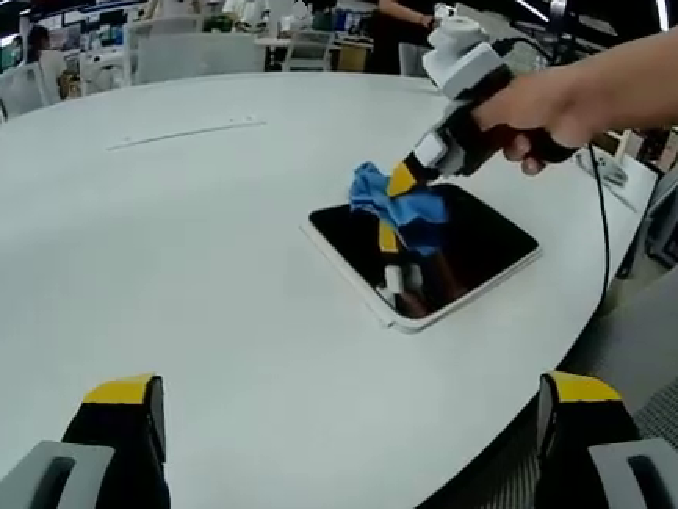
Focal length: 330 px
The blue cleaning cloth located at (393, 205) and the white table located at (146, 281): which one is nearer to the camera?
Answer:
the white table
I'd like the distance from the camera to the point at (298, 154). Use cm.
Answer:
50 cm
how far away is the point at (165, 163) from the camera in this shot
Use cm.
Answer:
45 cm
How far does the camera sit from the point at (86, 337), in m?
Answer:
0.20 m
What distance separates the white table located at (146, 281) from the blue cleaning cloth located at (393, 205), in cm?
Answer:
26 cm
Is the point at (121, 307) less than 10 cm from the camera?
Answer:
nope
